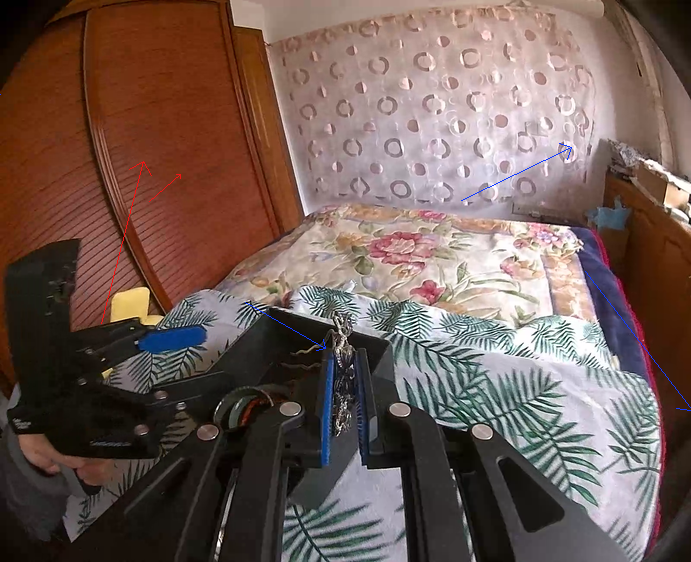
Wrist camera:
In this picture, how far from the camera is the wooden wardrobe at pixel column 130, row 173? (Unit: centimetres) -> 61.5 centimetres
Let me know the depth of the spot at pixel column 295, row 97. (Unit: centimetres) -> 170.5 centimetres
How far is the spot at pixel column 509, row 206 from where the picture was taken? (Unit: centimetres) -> 156.4 centimetres
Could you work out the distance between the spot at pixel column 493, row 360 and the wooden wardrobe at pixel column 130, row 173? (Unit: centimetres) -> 105.6 centimetres
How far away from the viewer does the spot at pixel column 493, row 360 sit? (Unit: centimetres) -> 21.0 centimetres
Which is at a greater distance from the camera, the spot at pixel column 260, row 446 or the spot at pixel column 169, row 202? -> the spot at pixel column 169, row 202
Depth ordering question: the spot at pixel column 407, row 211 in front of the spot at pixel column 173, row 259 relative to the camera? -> no
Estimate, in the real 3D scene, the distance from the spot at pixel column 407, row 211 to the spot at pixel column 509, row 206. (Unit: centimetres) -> 93.0 centimetres
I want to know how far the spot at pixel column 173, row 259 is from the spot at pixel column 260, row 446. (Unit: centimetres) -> 101.9 centimetres
